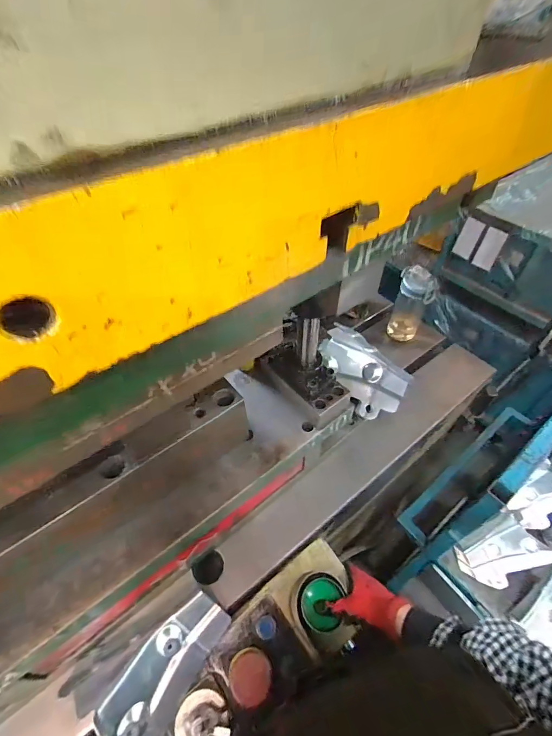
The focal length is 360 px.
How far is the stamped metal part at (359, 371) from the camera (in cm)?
70.3
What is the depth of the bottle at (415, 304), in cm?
84.3
